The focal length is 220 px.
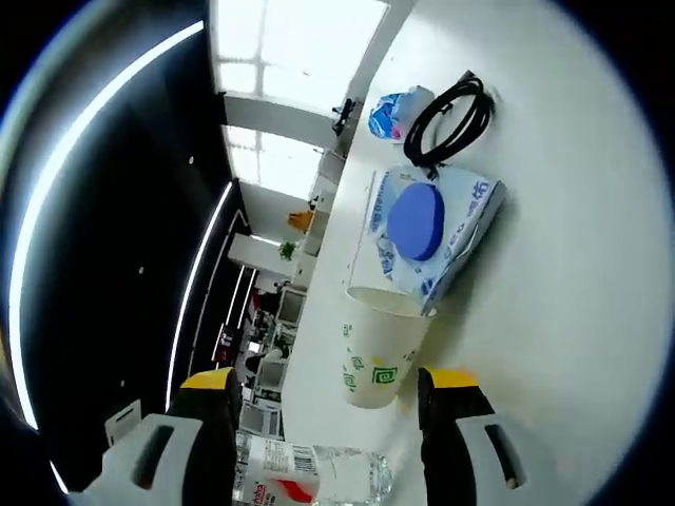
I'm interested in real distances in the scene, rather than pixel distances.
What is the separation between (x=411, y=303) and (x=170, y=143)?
3651 mm

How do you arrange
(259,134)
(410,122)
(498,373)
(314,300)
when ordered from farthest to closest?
1. (259,134)
2. (314,300)
3. (410,122)
4. (498,373)

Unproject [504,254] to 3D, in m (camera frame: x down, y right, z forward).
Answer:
(-0.006, 0.107, 0.108)

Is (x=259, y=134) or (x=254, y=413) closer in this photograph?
(x=254, y=413)

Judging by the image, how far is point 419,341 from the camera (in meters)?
0.135

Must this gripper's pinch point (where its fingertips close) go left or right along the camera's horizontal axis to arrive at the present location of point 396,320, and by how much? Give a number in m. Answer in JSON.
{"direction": "right", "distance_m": 0.041}

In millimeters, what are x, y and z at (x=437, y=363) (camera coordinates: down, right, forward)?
(72, 77, 139)

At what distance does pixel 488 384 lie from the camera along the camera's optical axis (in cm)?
8.9

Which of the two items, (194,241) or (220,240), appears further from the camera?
(220,240)

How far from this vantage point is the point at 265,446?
11.2 cm

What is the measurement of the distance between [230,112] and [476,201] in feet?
12.562

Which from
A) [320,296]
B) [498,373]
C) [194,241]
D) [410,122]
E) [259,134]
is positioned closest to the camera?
[498,373]

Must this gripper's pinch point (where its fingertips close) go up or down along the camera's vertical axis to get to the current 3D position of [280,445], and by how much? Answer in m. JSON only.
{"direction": "down", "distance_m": 0.080}

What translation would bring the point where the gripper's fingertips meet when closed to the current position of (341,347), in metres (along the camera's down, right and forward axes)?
(0.090, 0.016, 0.235)

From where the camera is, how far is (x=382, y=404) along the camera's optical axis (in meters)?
0.143

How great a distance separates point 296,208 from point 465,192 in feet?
16.250

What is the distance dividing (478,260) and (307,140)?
136.65 inches

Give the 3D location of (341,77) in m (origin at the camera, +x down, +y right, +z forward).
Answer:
(-2.129, 0.092, 1.852)

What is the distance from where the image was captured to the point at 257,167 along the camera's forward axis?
3968 millimetres

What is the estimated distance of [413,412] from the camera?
0.138 meters

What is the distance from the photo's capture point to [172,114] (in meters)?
1.951

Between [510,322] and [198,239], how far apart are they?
185.00 inches

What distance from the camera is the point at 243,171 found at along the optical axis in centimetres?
419.1

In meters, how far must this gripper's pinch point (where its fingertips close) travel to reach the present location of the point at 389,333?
0.039

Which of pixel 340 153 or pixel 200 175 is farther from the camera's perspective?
pixel 200 175

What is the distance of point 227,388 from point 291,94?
3158mm

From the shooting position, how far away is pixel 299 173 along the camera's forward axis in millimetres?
3905
